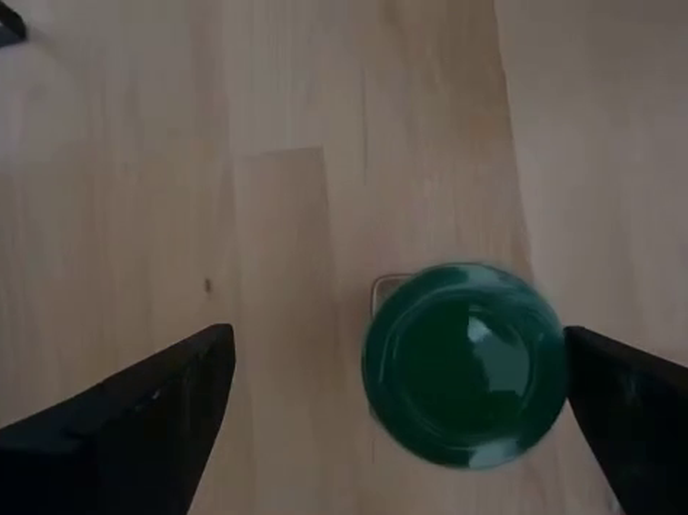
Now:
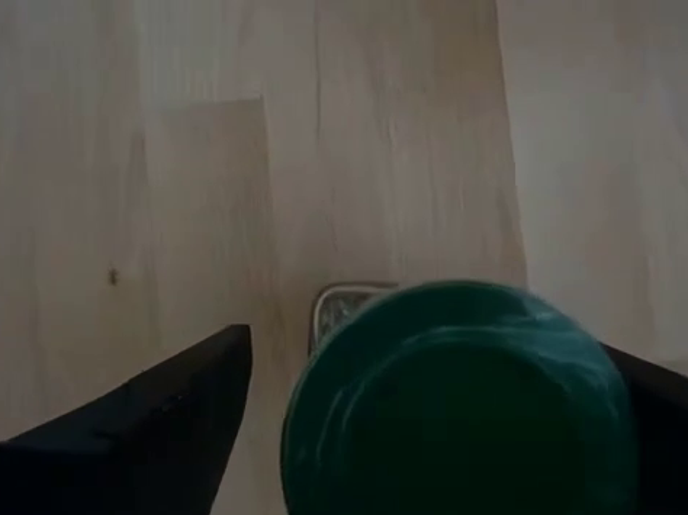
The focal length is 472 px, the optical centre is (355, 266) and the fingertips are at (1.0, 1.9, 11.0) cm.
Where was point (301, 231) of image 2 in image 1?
[353, 241]
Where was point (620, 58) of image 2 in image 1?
[610, 103]
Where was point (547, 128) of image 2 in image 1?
[550, 161]
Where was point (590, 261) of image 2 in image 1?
[588, 265]
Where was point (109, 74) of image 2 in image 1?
[205, 131]
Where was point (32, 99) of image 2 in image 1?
[148, 150]
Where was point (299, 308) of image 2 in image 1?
[354, 296]
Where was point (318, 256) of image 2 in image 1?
[367, 258]
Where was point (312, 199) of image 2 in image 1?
[362, 218]
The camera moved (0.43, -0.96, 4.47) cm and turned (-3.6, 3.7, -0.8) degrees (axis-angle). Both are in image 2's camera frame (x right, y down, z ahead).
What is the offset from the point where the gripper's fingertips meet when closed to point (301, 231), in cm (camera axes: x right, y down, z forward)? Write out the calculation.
Same point in image 1: (353, 241)
Lens distortion: small
Without the rotation = (353, 241) rotated by (3.6, -3.7, 0.8) degrees = (323, 211)
Shift in x = 323 - 301 = 22 px
Pixels from centre = 323 - 355 = -32 px
Depth = (focal length * move right - pixels from centre * move ahead) / shift = (472 * 0.43 - (-32) * 4.47) / 22 = (202.96 - (-143.04)) / 22 = 346 / 22 = 15.7 cm
Right of the camera = (x - centre x) * depth / focal length = (301 - 355) * 15.7 / 472 = -1.8 cm
Down from the camera = (y - centre y) * depth / focal length = (231 - 266) * 15.7 / 472 = -1.2 cm
From the fingertips = (right, down, depth) - fingertips = (-1.8, -1.2, 15.7) - (1.0, 1.9, 11.0) = (-2.8, -3.1, 4.7) cm
Between the fingers? no
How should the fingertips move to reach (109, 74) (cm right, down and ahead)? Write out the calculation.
Same point in image 1: (205, 131)
Lens distortion: small
Without the rotation = (205, 131) rotated by (3.6, -3.7, 0.8) degrees = (169, 92)
Shift in x = 169 - 109 = 60 px
Pixels from centre = 169 - 355 = -186 px
Depth = (focal length * move right - pixels from centre * move ahead) / shift = (472 * 0.43 - (-186) * 4.47) / 60 = (202.96 - (-831.42)) / 60 = 1034.38 / 60 = 17.2 cm
Right of the camera: about -9.1 cm
Down from the camera: about -7.1 cm
From the fingertips = (right, down, depth) - fingertips = (-9.1, -7.1, 17.2) - (1.0, 1.9, 11.0) = (-10.1, -9.0, 6.2) cm
Between the fingers? no
